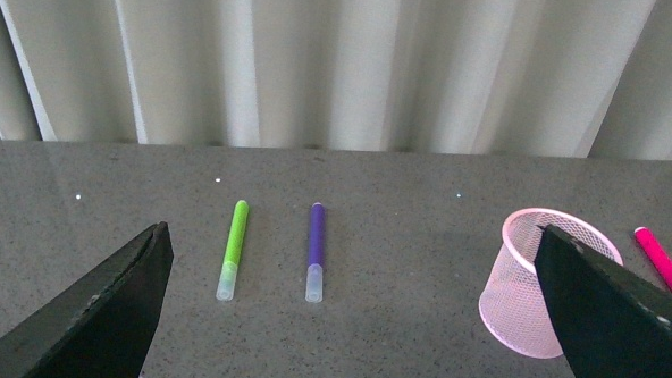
tip-to-purple pen offset:
Left 0.00 m, down 0.26 m, forward 0.25 m
distance from fingertips to the lime-green marker:
0.36 m
